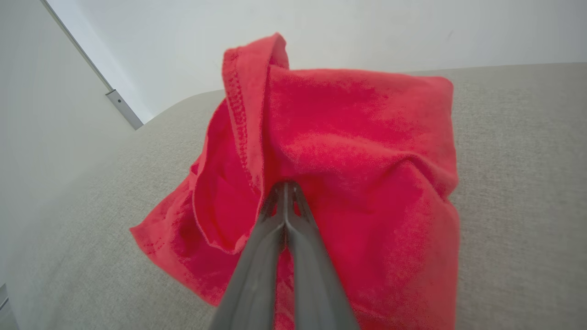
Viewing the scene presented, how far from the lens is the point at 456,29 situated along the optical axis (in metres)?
0.375

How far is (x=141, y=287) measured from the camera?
166mm

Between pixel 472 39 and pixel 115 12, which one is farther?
pixel 115 12

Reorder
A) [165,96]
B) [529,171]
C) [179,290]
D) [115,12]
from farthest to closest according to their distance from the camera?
[165,96]
[115,12]
[179,290]
[529,171]

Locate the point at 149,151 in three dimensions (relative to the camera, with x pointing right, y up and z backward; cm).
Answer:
(-21.4, 4.3, -33.0)

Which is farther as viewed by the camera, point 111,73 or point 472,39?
point 111,73

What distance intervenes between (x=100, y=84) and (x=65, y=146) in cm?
28.2

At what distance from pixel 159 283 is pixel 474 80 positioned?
1.069 ft

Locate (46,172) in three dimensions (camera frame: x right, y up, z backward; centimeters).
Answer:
(-83.9, 2.8, -72.4)

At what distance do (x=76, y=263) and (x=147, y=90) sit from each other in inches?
34.27

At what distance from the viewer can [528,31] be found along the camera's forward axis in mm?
333

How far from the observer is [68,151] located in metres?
0.782

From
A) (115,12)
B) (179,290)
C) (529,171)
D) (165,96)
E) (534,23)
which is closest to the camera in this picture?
(529,171)

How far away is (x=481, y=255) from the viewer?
10.6 centimetres

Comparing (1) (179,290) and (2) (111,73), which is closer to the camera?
(1) (179,290)

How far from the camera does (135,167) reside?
0.306 m

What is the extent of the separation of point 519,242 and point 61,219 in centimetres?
46.8

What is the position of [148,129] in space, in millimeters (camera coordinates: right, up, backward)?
(-281, 101, -431)

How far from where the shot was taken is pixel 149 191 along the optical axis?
9.73 inches

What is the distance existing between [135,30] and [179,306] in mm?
898

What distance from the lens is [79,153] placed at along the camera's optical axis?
813mm

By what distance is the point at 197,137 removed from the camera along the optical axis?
309mm

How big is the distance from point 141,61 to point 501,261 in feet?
3.413
